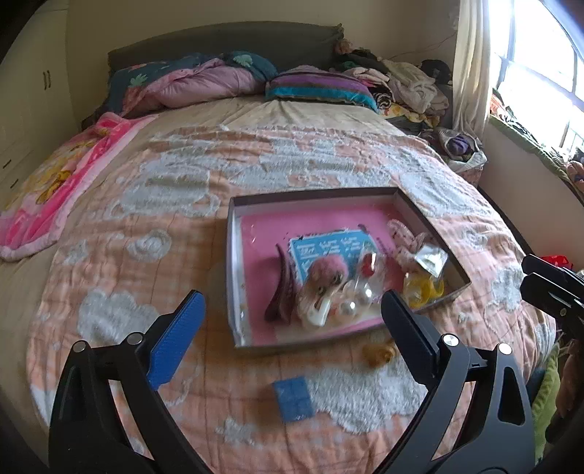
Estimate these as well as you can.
the spot at [335, 170] range from camera (centimetres) ... 48.5
depth gap the spot at [137, 222] vs the spot at [253, 388] (centimetres) ... 14.9
the spot at [323, 243]/the spot at [252, 302] closer to camera ... spot at [252, 302]
range to the spot at [441, 150] (centimetres) ... 122.1
camera-to-spot at [161, 219] distance (centimetres) ... 33.5
dist the spot at [161, 219] to the spot at [441, 150] (centimetres) ... 162.0
the spot at [252, 302] to the spot at [253, 388] dist (centimetres) ... 10.0
